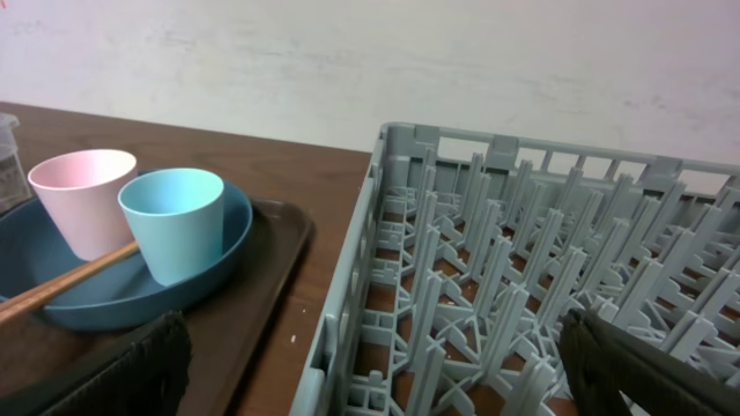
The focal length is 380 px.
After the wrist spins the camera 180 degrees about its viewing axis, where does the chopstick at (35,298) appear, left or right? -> right
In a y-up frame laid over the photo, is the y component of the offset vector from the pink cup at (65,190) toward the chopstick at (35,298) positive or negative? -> negative
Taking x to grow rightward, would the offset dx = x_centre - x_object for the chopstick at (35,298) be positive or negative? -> positive
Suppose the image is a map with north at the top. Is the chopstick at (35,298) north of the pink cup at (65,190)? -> no
